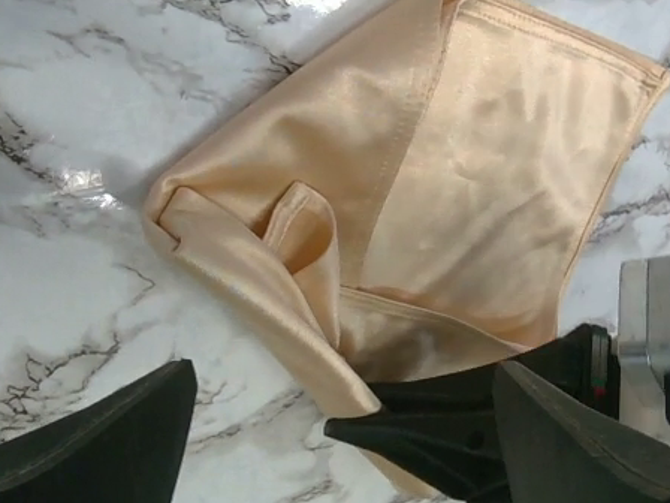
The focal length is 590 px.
farther of the point at column 36, row 268 and the point at column 513, row 15 ... The point at column 513, row 15.
deeper of the point at column 542, row 407 and the point at column 344, row 354 ... The point at column 344, row 354.
range the point at column 542, row 407 to the point at column 344, row 354 ... 0.19 meters.
